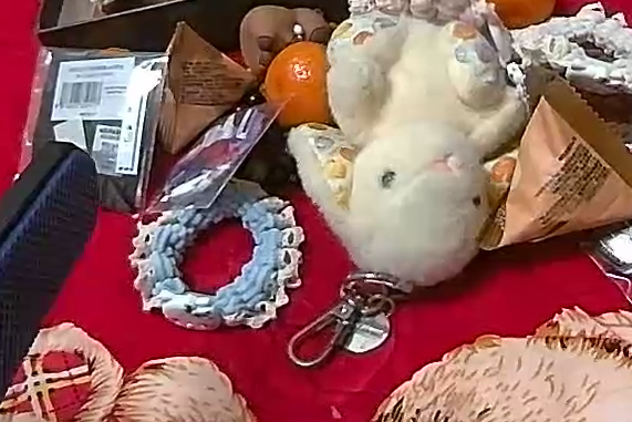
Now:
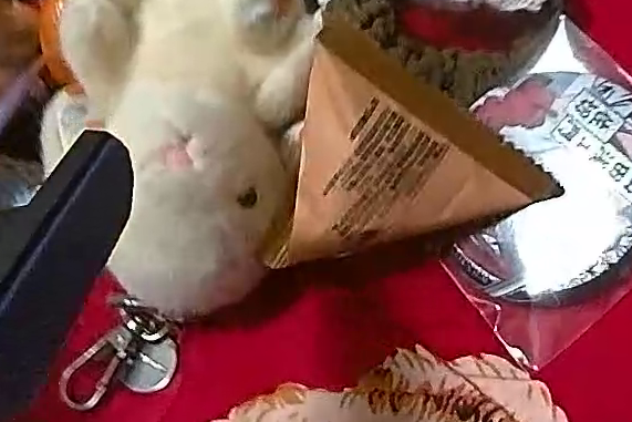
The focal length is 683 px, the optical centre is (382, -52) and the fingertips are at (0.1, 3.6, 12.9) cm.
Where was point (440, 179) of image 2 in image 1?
[604, 192]
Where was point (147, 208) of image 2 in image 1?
[421, 202]
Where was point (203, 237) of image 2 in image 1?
[453, 223]
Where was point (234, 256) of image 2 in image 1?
[467, 238]
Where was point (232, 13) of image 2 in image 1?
[467, 79]
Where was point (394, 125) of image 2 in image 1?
[584, 154]
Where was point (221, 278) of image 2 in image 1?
[458, 253]
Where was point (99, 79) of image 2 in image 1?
[360, 118]
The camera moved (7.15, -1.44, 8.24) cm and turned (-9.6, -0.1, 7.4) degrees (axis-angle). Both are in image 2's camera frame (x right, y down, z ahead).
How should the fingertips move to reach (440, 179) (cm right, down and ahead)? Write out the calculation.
Same point in image 1: (604, 192)
Lens distortion: too large to triangulate
Estimated depth ≈ 14.0 cm
Right of the camera ≈ 1.2 cm
Down from the camera ≈ 4.9 cm
Offset = (right, down, depth) - fingertips = (1.2, 4.9, 14.0) - (0.1, 3.6, 12.9) = (1.1, 1.3, 1.1) cm
Between the fingers? maybe
